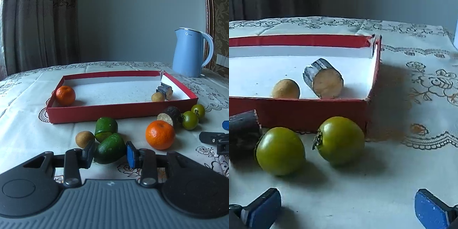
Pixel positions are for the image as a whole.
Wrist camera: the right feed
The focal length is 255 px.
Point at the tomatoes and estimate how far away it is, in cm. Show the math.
Position in the image: (281, 150)
Opposite edges: (268, 130), (290, 174)
Size in pixels = √((290 - 268)² + (174 - 130)²) = 49 px
Physical size ≈ 3.5 cm
Distance = focal length × physical size / size in pixels = 255 × 3.5 / 49 = 18.2 cm
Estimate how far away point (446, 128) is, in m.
0.23
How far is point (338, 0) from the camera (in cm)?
122.4
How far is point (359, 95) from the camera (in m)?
0.27
